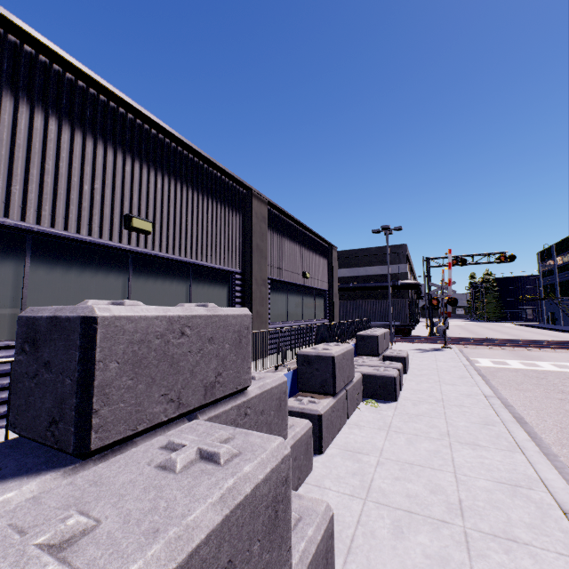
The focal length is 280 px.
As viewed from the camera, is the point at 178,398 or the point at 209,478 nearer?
the point at 209,478

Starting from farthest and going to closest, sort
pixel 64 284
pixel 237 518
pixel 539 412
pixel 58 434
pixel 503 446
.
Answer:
pixel 539 412, pixel 503 446, pixel 64 284, pixel 58 434, pixel 237 518

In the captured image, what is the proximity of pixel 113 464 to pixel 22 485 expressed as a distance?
1.41ft

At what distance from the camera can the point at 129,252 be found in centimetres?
510

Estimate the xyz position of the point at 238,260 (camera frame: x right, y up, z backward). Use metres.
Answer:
(-1.29, 0.66, -8.02)

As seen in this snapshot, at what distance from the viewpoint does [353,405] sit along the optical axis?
312 inches

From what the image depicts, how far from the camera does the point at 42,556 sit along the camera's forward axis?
1.04 metres

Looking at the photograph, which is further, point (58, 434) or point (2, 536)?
point (58, 434)

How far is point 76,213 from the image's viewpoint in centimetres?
432

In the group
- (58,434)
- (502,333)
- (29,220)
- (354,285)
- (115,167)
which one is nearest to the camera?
(58,434)

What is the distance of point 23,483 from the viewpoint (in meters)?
1.59

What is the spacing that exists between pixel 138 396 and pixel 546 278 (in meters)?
76.7

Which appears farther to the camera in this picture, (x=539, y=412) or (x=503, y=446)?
(x=539, y=412)

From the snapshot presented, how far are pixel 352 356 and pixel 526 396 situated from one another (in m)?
7.20

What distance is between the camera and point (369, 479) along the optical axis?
15.5 ft

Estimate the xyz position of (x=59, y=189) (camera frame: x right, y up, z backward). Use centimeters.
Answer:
(-326, 137, -412)

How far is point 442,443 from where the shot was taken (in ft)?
19.8

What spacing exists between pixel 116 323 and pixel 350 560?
3.63 m

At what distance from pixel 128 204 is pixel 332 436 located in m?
6.14

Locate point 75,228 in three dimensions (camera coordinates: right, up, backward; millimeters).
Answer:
(-3151, 850, -4281)

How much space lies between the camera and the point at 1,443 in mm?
2094

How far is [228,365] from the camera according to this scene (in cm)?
308

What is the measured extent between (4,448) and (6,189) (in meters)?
3.23
